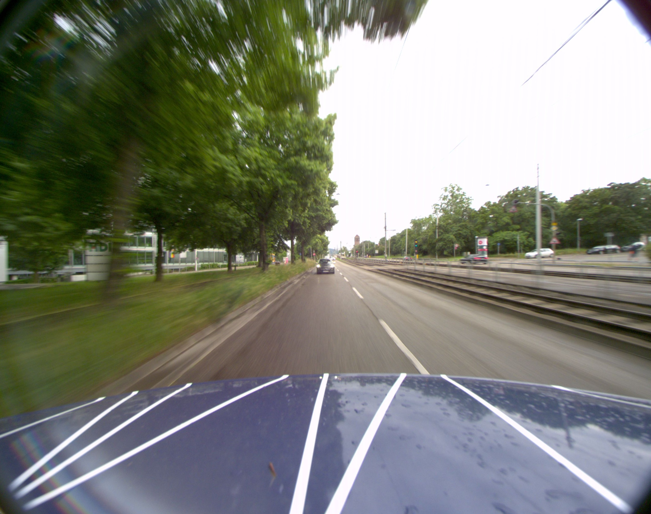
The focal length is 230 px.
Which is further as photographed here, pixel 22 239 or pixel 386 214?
pixel 386 214

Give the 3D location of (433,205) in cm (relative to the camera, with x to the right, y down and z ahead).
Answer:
(3008, -1513, 6471)

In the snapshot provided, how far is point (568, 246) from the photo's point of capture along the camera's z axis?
51.8 m

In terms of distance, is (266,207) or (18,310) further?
(266,207)

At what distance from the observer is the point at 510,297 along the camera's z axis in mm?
8229

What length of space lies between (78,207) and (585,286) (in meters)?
20.5

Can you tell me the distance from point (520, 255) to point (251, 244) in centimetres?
4662

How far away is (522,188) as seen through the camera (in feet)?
172

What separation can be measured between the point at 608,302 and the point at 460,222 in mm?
56483

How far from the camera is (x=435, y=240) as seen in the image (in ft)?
169

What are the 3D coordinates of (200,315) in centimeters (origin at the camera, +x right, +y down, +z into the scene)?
(-224, 100, 405)

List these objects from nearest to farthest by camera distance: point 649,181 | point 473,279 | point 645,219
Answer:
point 473,279 → point 645,219 → point 649,181

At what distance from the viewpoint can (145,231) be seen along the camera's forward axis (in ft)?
50.3

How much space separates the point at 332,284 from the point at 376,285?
283 centimetres

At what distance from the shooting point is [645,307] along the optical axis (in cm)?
558

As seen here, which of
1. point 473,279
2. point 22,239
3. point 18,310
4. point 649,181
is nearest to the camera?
point 18,310

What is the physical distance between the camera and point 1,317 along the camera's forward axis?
20.6ft

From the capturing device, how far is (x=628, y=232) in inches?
1618

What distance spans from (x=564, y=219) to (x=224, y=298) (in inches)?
2772

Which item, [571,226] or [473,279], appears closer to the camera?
[473,279]

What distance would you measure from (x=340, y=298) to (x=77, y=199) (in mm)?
12496

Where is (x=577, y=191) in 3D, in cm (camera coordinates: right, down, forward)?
(5284, -1430, 4825)

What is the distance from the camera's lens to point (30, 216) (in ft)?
44.2
